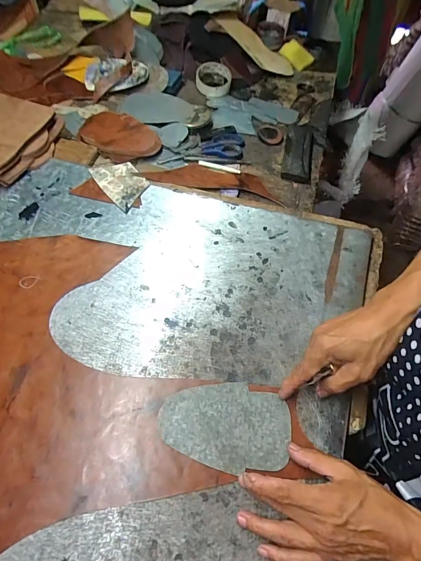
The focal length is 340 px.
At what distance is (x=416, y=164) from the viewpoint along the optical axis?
5.727ft

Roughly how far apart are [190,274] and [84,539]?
332 millimetres

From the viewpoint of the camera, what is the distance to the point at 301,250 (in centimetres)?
52.5

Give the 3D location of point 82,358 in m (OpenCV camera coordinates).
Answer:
(-0.166, 0.101, 0.439)

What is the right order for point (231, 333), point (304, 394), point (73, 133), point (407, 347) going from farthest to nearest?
point (73, 133), point (231, 333), point (304, 394), point (407, 347)

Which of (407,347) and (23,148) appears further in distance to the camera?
(23,148)

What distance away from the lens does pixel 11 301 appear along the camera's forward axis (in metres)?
0.478

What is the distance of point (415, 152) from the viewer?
1.780 m

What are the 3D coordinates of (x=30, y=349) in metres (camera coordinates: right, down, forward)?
(-0.233, 0.090, 0.438)

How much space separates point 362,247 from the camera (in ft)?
1.707

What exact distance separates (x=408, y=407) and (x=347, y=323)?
9.8cm

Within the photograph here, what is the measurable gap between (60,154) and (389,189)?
183.4 cm

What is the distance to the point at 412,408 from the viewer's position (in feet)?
1.042

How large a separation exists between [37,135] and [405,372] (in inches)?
26.66

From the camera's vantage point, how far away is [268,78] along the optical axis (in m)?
0.867

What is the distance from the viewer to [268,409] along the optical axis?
408mm

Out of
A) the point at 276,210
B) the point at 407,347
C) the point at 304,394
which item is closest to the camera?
the point at 407,347

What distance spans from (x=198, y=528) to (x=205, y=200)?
18.17 inches

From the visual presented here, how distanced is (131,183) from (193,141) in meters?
0.185

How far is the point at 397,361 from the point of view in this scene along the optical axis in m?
0.337

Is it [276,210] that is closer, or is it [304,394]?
[304,394]

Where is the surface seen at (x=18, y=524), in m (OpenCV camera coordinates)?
(-0.197, 0.250, 0.347)

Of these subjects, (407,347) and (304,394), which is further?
(304,394)
